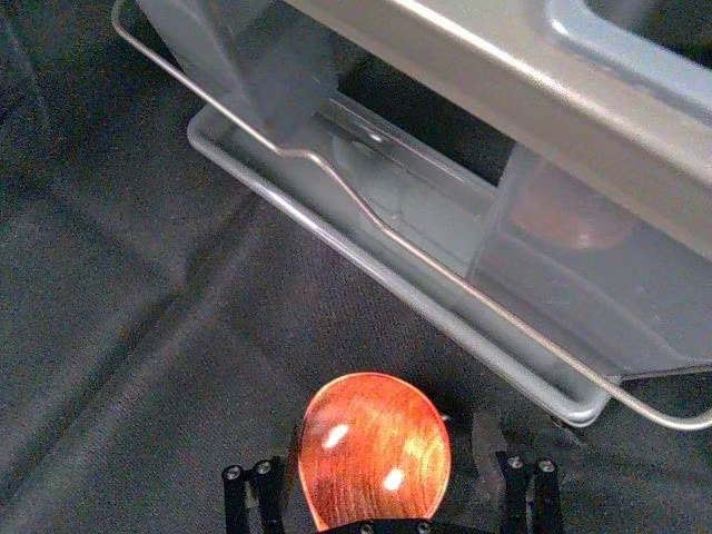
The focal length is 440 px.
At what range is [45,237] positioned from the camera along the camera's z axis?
24.2 cm

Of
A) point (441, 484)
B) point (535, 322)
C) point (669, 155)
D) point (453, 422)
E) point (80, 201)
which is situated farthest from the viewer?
point (80, 201)

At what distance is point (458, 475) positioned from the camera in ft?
0.613

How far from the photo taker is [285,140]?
19.0cm

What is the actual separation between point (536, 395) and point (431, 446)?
0.160ft

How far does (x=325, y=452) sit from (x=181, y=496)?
78 millimetres

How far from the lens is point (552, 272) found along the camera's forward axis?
0.365ft

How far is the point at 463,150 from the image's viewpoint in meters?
0.231

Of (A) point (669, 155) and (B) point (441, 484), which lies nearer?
(A) point (669, 155)

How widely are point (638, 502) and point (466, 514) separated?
69 millimetres

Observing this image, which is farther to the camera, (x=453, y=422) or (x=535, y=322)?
(x=453, y=422)

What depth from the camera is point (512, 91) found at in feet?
0.192

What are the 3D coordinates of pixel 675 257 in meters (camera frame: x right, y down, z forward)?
(0.055, -0.002, 0.075)

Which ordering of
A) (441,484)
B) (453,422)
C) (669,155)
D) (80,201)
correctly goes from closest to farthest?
1. (669,155)
2. (441,484)
3. (453,422)
4. (80,201)

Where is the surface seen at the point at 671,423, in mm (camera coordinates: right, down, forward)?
(80, 39, 110)

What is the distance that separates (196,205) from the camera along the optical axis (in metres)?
0.239

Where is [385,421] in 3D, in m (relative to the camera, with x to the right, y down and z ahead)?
(0.012, 0.060, 0.170)

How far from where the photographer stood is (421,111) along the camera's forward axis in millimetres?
240

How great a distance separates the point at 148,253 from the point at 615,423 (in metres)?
0.239

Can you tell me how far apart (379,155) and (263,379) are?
0.127 m

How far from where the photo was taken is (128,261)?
23.3 cm

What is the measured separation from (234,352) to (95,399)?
0.073 meters

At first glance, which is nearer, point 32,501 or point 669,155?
point 669,155
